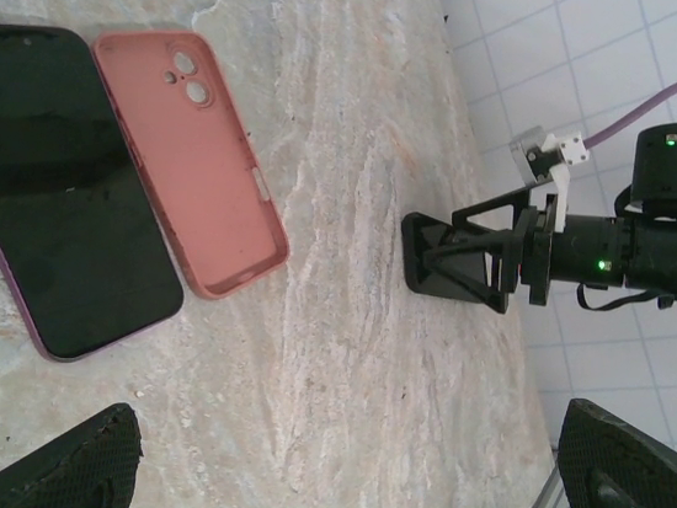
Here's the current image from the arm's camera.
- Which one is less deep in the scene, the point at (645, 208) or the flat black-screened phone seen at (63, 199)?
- The flat black-screened phone seen at (63, 199)
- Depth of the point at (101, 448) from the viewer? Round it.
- Approximately 8 cm
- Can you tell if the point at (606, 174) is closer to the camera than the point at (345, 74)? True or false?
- False
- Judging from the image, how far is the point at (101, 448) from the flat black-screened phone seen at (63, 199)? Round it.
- Approximately 17 cm
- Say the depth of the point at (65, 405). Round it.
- Approximately 21 cm
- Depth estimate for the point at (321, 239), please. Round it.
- Approximately 35 cm
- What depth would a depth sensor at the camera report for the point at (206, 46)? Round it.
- Approximately 30 cm
